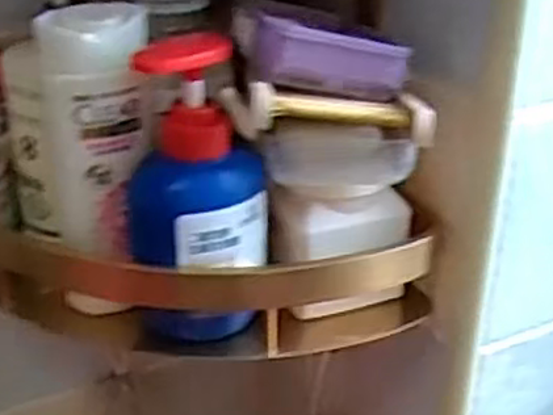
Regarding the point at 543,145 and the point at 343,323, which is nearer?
the point at 543,145

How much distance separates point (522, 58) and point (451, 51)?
1.70 inches

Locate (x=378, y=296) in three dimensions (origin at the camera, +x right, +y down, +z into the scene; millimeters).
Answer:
(60, 52, 518)

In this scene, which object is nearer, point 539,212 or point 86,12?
point 86,12

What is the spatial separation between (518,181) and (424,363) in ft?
0.47

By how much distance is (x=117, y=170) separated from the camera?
1.546 feet

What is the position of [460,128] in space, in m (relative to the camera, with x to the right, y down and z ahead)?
(0.100, -0.043, 0.478)

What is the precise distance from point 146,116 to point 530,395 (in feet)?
0.99

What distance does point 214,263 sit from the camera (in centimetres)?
46.1

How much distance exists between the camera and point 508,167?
1.528ft

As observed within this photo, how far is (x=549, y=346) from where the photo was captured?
55.0cm

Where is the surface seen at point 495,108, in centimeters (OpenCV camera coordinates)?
(11.3, -5.1, 45.4)

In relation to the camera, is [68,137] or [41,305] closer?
[68,137]

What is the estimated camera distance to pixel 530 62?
0.44 metres

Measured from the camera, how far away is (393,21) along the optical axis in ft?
1.64

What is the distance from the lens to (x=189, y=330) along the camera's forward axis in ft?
1.58

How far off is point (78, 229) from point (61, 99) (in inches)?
3.04

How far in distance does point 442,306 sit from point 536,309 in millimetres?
61

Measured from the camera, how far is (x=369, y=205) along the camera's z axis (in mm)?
484

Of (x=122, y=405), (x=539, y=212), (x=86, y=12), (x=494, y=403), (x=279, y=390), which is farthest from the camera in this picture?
(x=279, y=390)

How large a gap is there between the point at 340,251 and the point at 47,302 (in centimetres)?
18.3

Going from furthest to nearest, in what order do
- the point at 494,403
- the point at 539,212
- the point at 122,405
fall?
1. the point at 122,405
2. the point at 494,403
3. the point at 539,212

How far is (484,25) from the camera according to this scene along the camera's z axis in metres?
0.45
